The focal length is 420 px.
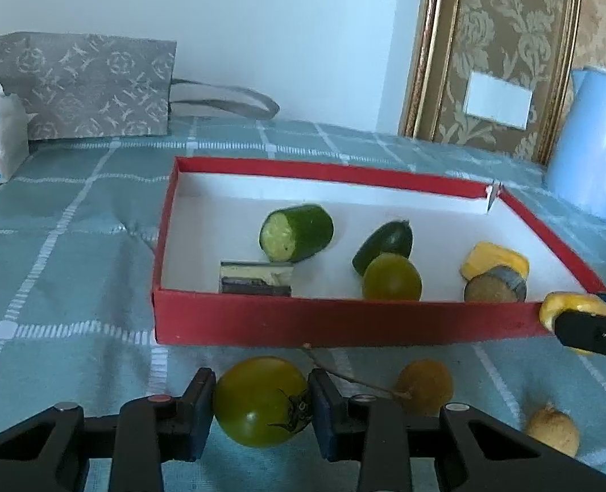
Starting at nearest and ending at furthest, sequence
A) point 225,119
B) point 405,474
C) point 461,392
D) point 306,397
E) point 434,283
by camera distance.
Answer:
1. point 405,474
2. point 306,397
3. point 461,392
4. point 434,283
5. point 225,119

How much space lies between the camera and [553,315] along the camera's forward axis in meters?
0.199

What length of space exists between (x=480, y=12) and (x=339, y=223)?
2.126 feet

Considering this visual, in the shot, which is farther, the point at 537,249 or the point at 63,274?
the point at 537,249

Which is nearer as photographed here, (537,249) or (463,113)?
(537,249)

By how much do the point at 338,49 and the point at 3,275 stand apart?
0.728m

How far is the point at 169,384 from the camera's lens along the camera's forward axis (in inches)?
6.94

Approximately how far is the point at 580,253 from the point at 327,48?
0.584 meters

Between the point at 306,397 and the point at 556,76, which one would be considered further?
the point at 556,76

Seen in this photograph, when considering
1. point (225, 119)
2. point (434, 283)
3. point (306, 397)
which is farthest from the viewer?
point (225, 119)

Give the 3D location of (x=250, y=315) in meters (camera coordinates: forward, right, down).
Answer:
(0.192, -0.024, 0.032)

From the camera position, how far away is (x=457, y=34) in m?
0.703

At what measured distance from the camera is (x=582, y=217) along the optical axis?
0.538 meters

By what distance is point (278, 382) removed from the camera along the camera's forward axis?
0.424 ft

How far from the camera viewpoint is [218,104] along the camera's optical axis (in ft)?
2.021

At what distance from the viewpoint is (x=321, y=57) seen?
2.520 ft

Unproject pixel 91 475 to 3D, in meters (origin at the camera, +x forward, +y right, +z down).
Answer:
(0.122, -0.075, 0.082)

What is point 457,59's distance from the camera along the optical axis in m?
0.728

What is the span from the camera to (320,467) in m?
0.151

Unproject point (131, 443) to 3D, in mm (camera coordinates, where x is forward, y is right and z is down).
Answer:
(72, -33, 39)

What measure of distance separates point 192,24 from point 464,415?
30.68 inches

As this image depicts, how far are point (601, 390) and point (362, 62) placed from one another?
736 mm

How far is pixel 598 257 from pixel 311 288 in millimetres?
382
